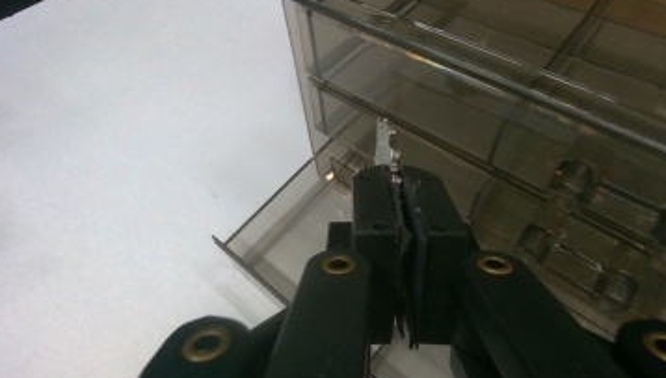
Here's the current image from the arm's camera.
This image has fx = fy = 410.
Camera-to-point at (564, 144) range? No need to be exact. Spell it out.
one hundred one millimetres
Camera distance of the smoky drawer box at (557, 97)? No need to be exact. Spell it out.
ninety-seven millimetres
